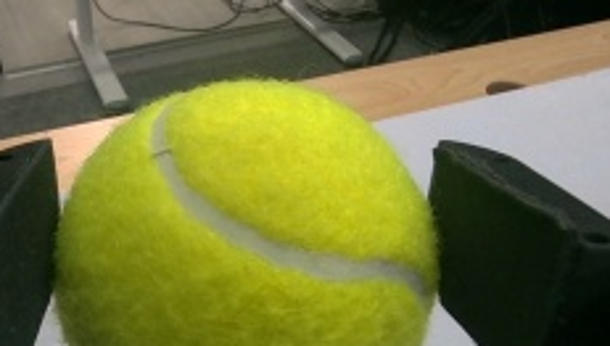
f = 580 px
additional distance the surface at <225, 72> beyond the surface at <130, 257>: 178.5cm
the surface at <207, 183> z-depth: 6.8cm
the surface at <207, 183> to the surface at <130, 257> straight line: 1.3cm
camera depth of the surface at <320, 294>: 6.8cm
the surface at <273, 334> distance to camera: 6.6cm
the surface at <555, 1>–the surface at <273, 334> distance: 173.3cm
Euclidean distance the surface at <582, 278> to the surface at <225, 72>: 182.9cm
